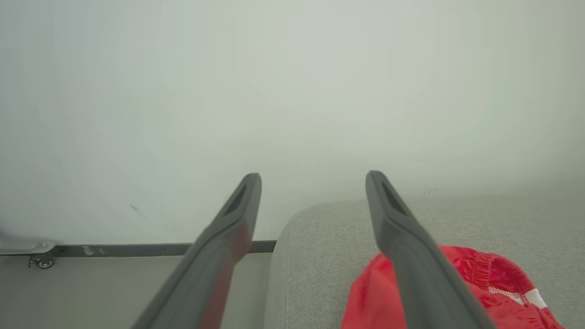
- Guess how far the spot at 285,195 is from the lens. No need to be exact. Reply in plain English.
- About 75 cm from the camera.
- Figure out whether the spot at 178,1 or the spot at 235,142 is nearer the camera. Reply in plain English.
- It looks like the spot at 178,1 is nearer.
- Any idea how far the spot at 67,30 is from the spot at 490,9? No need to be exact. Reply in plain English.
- Best guess: 85 cm.
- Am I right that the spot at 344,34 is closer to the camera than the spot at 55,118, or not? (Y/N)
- Y
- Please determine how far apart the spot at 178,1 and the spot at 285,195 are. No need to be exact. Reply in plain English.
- Estimated: 49 cm.
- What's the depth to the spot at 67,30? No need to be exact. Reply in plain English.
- Somewhere near 59 cm.
